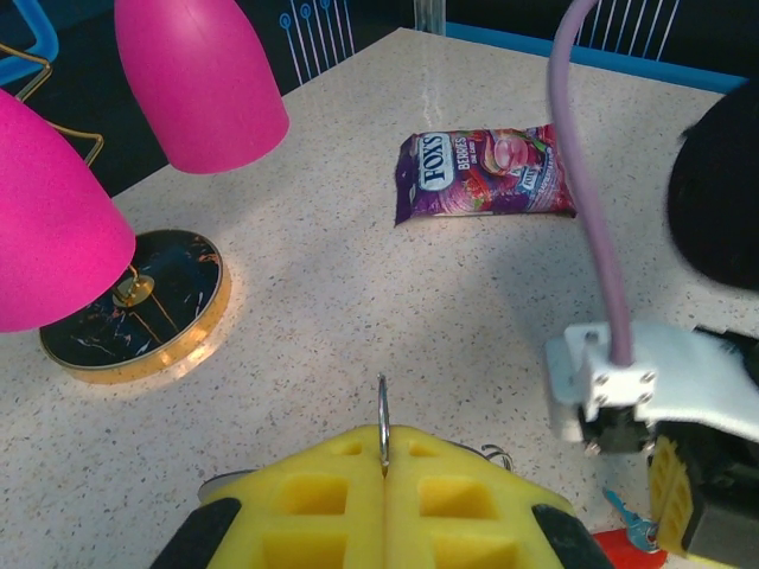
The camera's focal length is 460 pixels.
The arm's lateral step to align the jaws with the red tag near 618,542 is 12.4 cm to the right.
In the eye-in-hand camera, the up/down gap between the gripper's aim and the red tag near 618,542 is 15.9 cm down.
In camera coordinates, the red tag near 618,542 has a depth of 24.2 cm.
